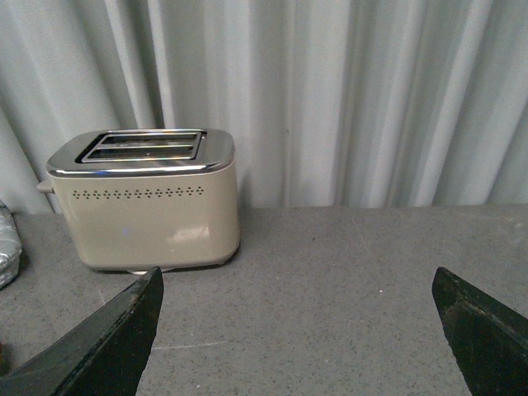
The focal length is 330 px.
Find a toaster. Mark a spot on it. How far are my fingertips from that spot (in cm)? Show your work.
Where the fingertips would meet: pixel (290, 275), depth: about 10.0 cm
Toaster: pixel (147, 195), depth: about 43.2 cm
Forward = object depth - fingertip depth = 43.2 - 10.0 = 33.2 cm
Right of the fingertips: about -16.2 cm
Down from the fingertips: about -3.0 cm
Total distance = sqrt(forward^2 + right^2 + down^2) = sqrt(33.2^2 + (-16.2)^2 + (-3.0)^2) = 37.1 cm
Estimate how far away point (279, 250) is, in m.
0.561
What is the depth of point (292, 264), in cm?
52.9
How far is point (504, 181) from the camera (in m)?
0.683
